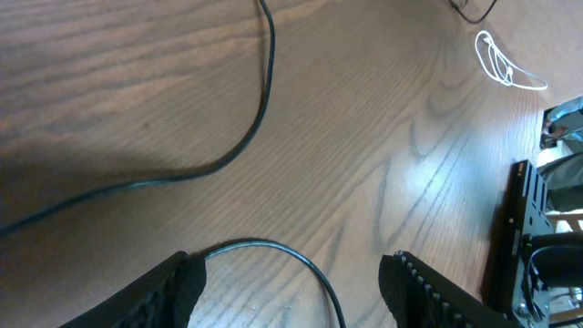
The scene depth at point 260,210 is 0.232m.
Relative to the camera, point 220,277 sits at a depth of 0.200m.
The distance separating point 513,57 and point 529,27 is roughly 0.070m.
The range from the camera to point 529,27 is 0.676m.
The range from the camera to point 306,66 is 0.315m.
Along the camera's viewing axis, point 513,57 is 0.722m out.
Point 405,96 sits deeper in the scene than point 143,95, by 0.187m.
